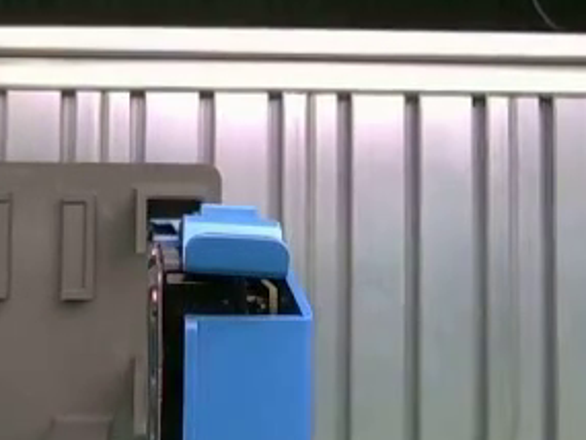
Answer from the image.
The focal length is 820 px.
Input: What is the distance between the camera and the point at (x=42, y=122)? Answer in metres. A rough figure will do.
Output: Around 0.45 metres
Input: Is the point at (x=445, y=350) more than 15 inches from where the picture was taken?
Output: Yes
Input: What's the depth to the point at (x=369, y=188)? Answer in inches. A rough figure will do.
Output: Around 19 inches
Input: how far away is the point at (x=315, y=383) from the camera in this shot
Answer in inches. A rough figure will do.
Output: Around 19 inches
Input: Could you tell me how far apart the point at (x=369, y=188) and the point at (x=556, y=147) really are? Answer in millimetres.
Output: Around 113 millimetres
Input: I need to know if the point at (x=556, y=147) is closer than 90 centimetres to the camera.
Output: Yes
